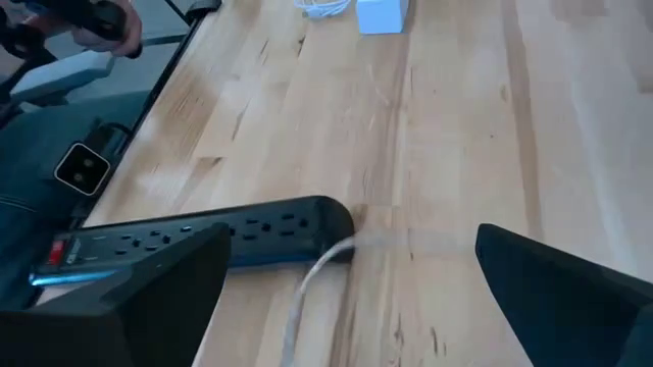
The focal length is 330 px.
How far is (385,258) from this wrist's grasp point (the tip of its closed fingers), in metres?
0.138

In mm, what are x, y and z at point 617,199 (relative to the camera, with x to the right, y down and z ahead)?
(195, 12, 218)

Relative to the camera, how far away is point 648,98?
0.249 m

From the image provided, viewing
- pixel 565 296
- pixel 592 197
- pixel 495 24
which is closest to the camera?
pixel 565 296

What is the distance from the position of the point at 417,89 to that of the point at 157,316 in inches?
11.80

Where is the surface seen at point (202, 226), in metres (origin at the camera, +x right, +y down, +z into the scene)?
(-0.094, 0.035, 0.255)

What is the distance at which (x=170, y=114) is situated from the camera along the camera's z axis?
39.7 centimetres

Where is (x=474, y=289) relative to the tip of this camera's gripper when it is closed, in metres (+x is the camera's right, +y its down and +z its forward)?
(0.086, 0.051, 0.103)

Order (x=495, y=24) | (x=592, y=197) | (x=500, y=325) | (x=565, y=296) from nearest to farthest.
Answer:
(x=565, y=296)
(x=500, y=325)
(x=592, y=197)
(x=495, y=24)

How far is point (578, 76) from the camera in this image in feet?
0.903

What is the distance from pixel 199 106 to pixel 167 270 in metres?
0.356

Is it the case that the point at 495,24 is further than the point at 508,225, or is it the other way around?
the point at 495,24

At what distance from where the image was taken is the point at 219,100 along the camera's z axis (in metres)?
0.386

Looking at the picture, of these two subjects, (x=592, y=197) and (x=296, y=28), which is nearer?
(x=592, y=197)

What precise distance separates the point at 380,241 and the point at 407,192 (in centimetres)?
4.6

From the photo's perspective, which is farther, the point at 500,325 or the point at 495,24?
the point at 495,24

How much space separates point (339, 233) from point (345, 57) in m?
0.219

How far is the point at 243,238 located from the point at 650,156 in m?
0.290

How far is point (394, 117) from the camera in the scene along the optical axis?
304 mm

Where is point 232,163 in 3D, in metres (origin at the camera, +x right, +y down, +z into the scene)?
(-0.092, -0.017, 0.328)

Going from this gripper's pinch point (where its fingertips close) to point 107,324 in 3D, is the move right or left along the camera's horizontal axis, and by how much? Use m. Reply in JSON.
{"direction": "left", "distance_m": 0.046}

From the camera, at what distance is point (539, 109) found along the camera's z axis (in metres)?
0.269

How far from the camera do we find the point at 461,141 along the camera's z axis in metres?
0.272

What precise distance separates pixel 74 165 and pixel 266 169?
0.664 feet

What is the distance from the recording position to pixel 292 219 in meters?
0.238

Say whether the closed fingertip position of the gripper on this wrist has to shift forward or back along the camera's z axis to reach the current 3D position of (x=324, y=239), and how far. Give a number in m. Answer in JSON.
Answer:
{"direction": "forward", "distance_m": 0.118}

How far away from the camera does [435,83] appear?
313 mm
